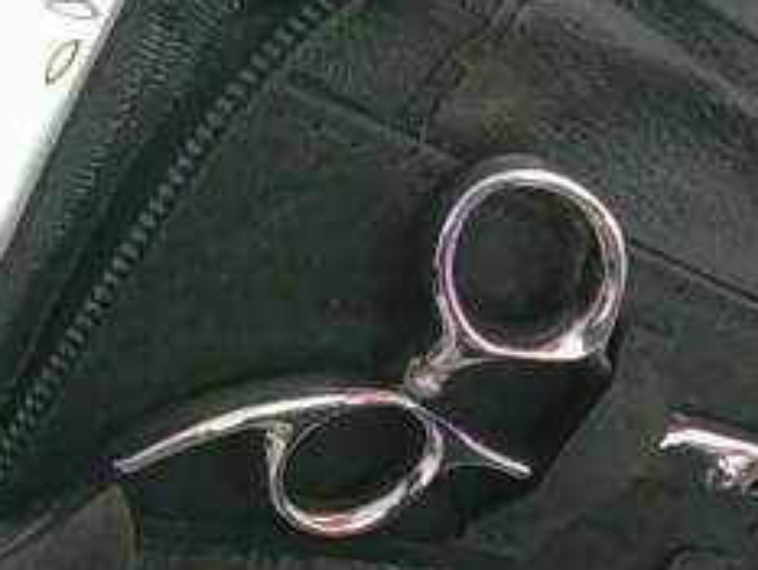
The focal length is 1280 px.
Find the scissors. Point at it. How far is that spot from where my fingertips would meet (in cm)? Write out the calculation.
Where the fingertips would meet: pixel (496, 518), depth ≈ 14.9 cm
Scissors: pixel (278, 408), depth ≈ 14.8 cm
Ahead = object depth - fingertip depth = 14.8 - 14.9 = -0.1 cm
Right of the fingertips ≈ -2.5 cm
Down from the fingertips ≈ -1.3 cm
Distance = √(ahead² + right² + down²) = √((-0.1)² + (-2.5)² + (-1.3)²) = 2.8 cm
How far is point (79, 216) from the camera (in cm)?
12.9
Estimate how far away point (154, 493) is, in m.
0.150
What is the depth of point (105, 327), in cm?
13.4
